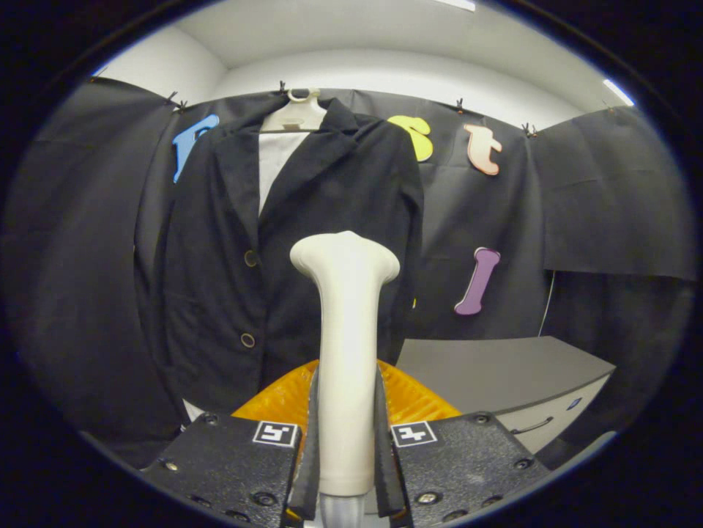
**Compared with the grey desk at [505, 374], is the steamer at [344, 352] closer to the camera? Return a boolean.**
True

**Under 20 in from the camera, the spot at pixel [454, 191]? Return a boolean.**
False

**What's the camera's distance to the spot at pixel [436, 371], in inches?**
14.1 in

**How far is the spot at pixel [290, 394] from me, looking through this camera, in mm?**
92 mm

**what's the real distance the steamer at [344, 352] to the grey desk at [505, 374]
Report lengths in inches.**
16.2 in

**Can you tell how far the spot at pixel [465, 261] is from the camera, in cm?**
80.7 cm

